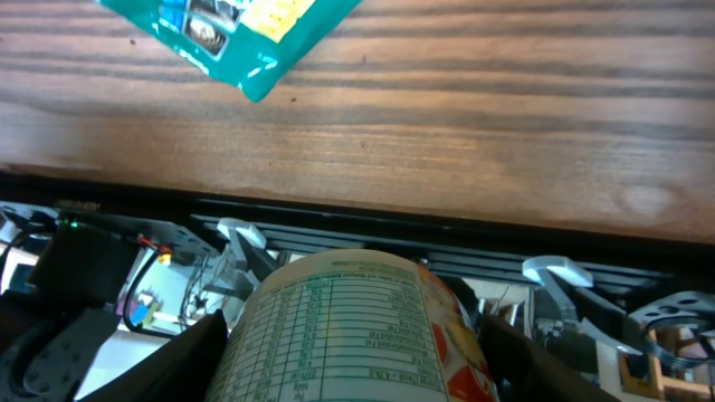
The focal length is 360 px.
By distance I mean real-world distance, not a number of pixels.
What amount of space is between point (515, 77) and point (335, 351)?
106 mm

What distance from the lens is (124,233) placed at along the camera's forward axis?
29.0cm

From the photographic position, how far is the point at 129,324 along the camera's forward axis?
28.0 centimetres

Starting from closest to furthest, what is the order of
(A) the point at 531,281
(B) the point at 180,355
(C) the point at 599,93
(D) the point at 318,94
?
(B) the point at 180,355 → (C) the point at 599,93 → (D) the point at 318,94 → (A) the point at 531,281

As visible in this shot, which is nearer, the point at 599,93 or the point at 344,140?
the point at 599,93

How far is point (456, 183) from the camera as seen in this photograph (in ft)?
0.620

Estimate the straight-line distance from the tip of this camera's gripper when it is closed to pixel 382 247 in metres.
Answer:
0.149

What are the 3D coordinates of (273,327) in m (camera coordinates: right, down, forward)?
(-0.017, 0.027, 0.075)

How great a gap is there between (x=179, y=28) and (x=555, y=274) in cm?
21.6

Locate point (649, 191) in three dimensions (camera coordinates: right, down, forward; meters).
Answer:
(0.133, -0.004, 0.162)

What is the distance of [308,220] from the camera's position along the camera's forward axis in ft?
0.809

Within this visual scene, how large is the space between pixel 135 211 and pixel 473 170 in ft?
0.801

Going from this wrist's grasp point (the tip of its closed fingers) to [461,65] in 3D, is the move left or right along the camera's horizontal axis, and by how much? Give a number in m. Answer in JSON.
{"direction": "right", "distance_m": 0.036}

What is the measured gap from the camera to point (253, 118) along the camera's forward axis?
0.568 ft

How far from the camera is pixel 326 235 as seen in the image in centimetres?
24.6

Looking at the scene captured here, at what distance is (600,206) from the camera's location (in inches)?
7.10

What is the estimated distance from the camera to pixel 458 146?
16.2 centimetres

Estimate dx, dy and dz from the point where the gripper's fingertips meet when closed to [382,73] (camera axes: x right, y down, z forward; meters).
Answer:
(0.011, -0.081, 0.037)

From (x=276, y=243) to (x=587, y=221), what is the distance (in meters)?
0.204

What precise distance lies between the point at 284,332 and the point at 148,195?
0.839 ft

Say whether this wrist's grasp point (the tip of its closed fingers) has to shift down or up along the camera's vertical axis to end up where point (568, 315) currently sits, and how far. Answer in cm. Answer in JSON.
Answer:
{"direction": "down", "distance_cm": 3.5}

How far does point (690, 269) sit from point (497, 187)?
0.114m

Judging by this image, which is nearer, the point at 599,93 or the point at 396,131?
the point at 599,93

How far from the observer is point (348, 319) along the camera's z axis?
0.072 m

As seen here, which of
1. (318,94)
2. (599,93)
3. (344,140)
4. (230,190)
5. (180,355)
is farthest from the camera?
(230,190)

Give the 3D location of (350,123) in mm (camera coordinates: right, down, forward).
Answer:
(-2, -34, 162)
